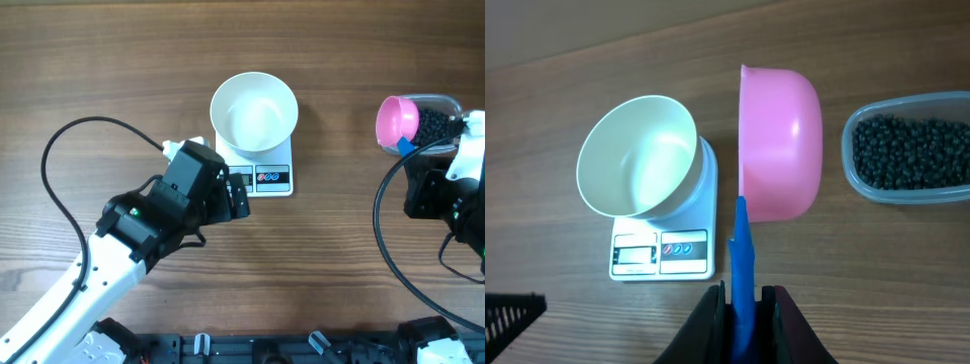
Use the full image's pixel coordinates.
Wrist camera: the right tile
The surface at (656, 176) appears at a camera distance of 47 centimeters.
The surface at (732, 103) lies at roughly 52 centimeters from the camera.
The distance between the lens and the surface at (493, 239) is 58 centimeters.
